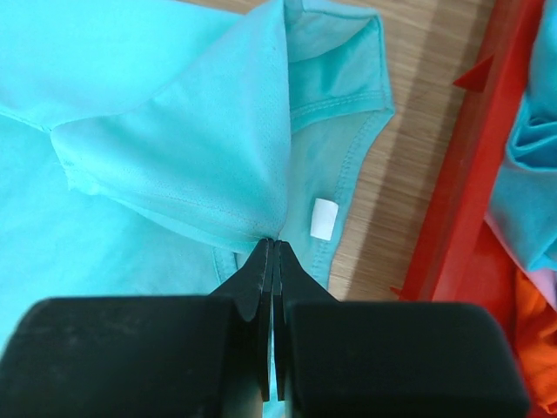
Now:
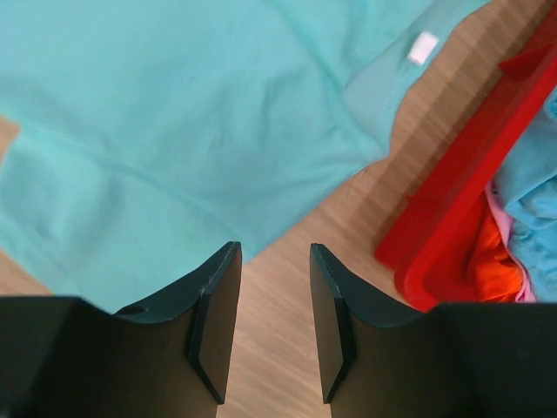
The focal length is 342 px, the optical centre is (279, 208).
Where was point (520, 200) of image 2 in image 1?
[545, 254]
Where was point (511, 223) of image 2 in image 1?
[553, 277]
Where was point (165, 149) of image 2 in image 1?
hidden
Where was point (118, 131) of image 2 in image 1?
hidden
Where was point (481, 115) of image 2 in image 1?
[453, 155]
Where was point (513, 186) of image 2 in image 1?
[528, 241]
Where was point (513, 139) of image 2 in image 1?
[479, 213]
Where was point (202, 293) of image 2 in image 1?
on the gripper
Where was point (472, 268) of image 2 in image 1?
[517, 350]
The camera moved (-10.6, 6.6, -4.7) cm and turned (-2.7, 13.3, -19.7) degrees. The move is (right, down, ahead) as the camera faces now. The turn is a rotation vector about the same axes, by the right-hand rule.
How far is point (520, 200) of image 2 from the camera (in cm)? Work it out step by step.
Same point in image 1: (545, 254)
Lens distortion: small
With the camera's turn undone = (545, 254) rotated by (2.7, -13.3, 19.7) degrees = (412, 296)
Shift in x = 412 − 520 = -108 px
Pixels from centre = 412 − 279 = 133 px
Depth = (focal length × move right − pixels from centre × move ahead) ÷ shift = (342 × (-10.6) − 133 × (-4.7)) ÷ (-108) = (-3625.2 − (-625.1)) ÷ (-108) = -3000.1 ÷ (-108) = 27.8 cm
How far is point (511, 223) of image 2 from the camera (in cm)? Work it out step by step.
Same point in image 1: (553, 277)
Lens distortion: small
With the camera's turn undone = (553, 277) rotated by (2.7, -13.3, 19.7) degrees = (411, 316)
Shift in x = 411 − 511 = -100 px
Pixels from centre = 411 − 279 = 132 px
Depth = (focal length × move right − pixels from centre × move ahead) ÷ shift = (342 × (-10.6) − 132 × (-4.7)) ÷ (-100) = (-3625.2 − (-620.4)) ÷ (-100) = -3004.8 ÷ (-100) = 30.0 cm
